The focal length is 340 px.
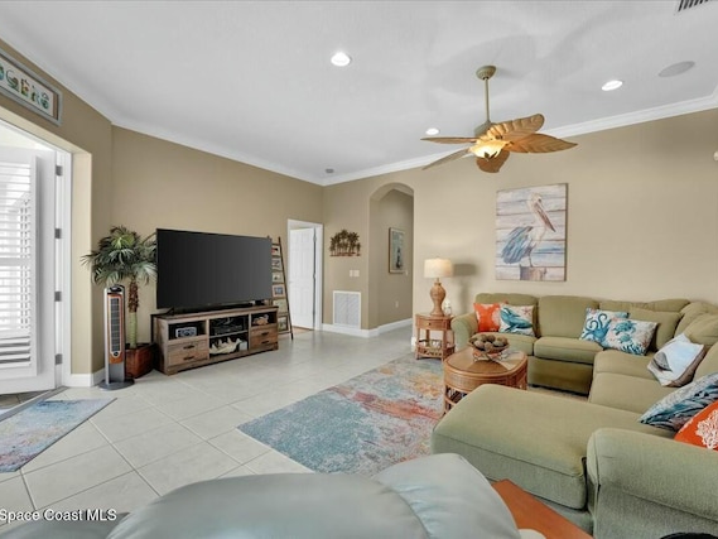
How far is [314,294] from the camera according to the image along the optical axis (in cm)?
652

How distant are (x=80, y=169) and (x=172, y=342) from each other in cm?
201

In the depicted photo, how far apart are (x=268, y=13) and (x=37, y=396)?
12.5 feet

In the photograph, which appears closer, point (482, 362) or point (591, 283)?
point (482, 362)

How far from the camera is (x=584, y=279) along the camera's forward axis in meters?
4.04

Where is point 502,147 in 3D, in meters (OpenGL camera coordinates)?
(1.12, 0.96, -2.71)

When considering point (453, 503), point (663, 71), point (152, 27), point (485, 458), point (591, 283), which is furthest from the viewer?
point (591, 283)

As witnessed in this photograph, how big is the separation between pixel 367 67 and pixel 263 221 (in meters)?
3.15

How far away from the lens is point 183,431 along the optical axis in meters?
2.52

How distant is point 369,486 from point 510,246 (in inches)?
175

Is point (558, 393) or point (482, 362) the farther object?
point (558, 393)

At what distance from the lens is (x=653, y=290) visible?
3709mm

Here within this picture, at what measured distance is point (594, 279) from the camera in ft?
13.1

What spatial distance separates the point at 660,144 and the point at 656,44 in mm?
1483

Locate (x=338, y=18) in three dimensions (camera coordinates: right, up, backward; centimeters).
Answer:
(-14, 167, -227)

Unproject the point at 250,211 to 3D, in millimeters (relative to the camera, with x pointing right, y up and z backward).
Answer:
(-1671, 890, -5183)

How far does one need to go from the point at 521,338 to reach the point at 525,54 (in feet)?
8.47

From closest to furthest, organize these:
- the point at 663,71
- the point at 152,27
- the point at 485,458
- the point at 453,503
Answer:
the point at 453,503
the point at 485,458
the point at 152,27
the point at 663,71

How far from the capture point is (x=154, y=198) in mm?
4095

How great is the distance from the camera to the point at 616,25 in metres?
2.40

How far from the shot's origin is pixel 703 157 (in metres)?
3.50

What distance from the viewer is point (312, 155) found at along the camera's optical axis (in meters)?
5.09

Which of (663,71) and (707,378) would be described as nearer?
(707,378)
